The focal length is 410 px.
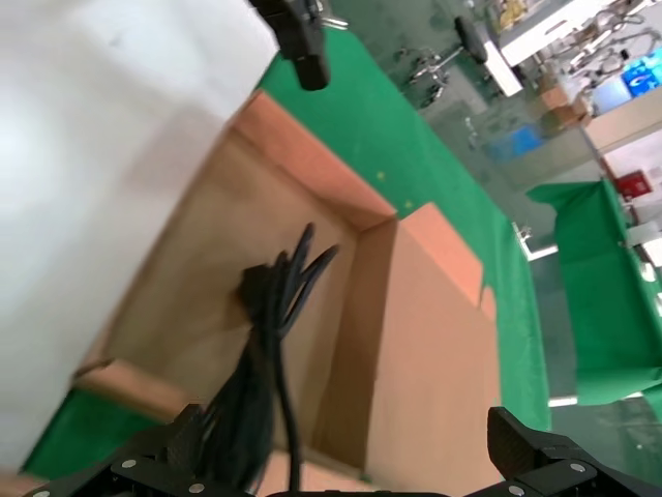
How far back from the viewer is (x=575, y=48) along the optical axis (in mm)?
4587

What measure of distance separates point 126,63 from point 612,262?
1994 mm

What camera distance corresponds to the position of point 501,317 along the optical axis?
0.601 metres

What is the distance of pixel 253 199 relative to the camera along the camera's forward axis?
1.140ft

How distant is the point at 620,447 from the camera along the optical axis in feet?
8.362

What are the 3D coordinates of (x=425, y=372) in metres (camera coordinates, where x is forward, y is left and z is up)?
(0.360, -0.083, -0.109)

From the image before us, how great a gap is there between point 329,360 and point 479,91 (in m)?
3.859

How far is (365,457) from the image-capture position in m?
0.270

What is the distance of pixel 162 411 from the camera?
210 millimetres

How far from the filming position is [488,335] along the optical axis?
1.620 feet

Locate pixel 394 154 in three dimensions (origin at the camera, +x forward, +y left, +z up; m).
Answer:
(0.557, -0.085, 0.131)

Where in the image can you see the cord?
[264, 353]

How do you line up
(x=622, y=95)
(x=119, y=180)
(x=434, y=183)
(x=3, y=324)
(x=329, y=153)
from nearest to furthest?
(x=3, y=324)
(x=119, y=180)
(x=329, y=153)
(x=434, y=183)
(x=622, y=95)

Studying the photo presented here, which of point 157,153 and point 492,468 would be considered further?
point 492,468

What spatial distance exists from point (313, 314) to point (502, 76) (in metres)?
4.229

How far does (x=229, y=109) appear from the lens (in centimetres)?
36.7

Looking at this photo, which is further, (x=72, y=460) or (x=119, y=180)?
(x=119, y=180)

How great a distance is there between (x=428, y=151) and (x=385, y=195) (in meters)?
0.181
